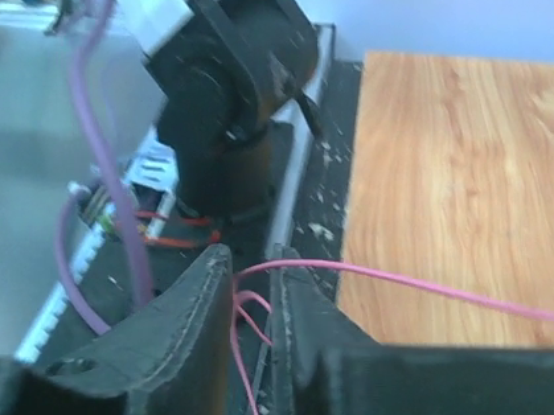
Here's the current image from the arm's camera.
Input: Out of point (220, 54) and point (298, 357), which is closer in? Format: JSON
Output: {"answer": "point (298, 357)"}
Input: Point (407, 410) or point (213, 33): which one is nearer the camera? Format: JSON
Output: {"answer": "point (407, 410)"}
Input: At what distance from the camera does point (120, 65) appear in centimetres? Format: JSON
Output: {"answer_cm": 54.6}
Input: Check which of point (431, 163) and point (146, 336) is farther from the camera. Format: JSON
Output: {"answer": "point (431, 163)"}
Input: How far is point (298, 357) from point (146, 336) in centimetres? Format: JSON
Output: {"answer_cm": 2.6}
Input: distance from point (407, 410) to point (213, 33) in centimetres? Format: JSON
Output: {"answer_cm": 26.3}
